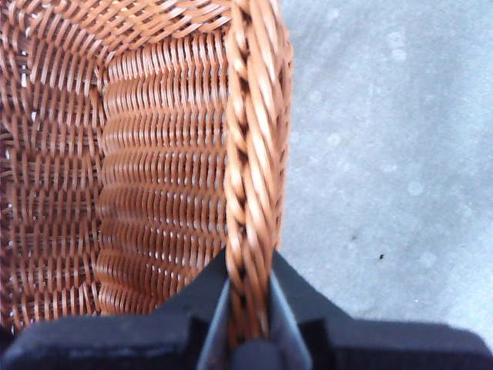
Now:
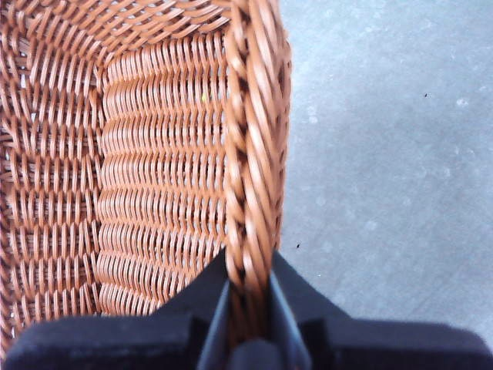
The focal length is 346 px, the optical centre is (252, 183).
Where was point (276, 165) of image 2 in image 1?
moved
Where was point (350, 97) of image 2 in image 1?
[463, 12]
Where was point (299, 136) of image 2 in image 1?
[377, 85]
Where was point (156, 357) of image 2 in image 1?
on the gripper
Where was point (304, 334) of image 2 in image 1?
on the gripper
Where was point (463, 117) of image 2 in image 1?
out of view
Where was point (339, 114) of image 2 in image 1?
[444, 43]
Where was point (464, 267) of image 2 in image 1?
out of view
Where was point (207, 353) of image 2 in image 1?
on the gripper
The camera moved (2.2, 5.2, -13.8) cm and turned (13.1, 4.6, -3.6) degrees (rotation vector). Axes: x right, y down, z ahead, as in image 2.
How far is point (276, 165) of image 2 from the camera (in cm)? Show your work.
Same point in image 1: it moved, so can't triangulate
Depth by eye: about 10.2 cm
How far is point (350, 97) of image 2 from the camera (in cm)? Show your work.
Same point in image 1: (463, 12)
Lens distortion: small
With the camera's turn undone = (463, 12) rotated by (-13.1, -4.6, 3.6) degrees = (420, 118)
Disparity in x = 420 - 350 = 70 px
Pixels from centre = 420 - 252 = 168 px
Depth = (focal length * move right - pixels from centre * move ahead) / disparity = (346 * 2.2 - 168 * (-13.8)) / 70 = (761.2 - (-2318.4)) / 70 = 3079.6 / 70 = 44.0 cm
